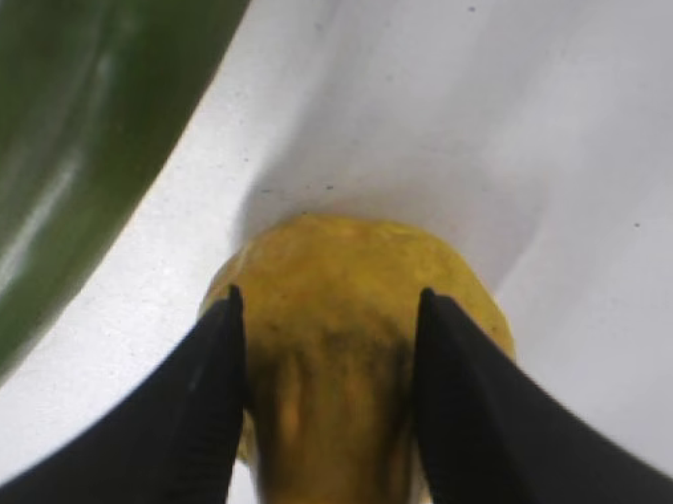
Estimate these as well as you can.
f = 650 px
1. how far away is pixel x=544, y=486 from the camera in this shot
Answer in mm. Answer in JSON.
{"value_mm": 67}
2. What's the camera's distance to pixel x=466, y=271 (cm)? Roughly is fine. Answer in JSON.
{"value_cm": 15}
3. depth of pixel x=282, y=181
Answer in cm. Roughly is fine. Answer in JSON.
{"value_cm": 16}
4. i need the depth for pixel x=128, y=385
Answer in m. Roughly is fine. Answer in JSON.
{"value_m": 0.19}
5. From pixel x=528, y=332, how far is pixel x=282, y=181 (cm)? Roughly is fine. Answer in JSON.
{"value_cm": 8}
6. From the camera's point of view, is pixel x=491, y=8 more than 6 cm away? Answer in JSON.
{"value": true}
